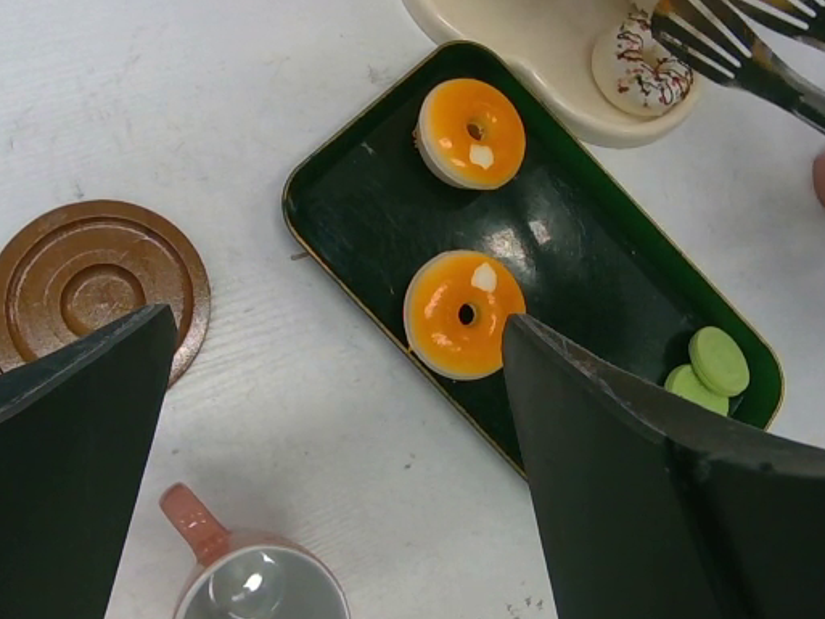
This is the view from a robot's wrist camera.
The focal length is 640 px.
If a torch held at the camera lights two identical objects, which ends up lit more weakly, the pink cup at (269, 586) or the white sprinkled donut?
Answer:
the white sprinkled donut
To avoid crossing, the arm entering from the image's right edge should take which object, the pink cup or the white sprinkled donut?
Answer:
the white sprinkled donut
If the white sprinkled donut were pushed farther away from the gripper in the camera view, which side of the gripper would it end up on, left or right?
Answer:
right
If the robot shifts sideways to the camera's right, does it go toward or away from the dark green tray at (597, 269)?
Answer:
toward
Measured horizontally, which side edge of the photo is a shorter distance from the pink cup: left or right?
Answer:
left
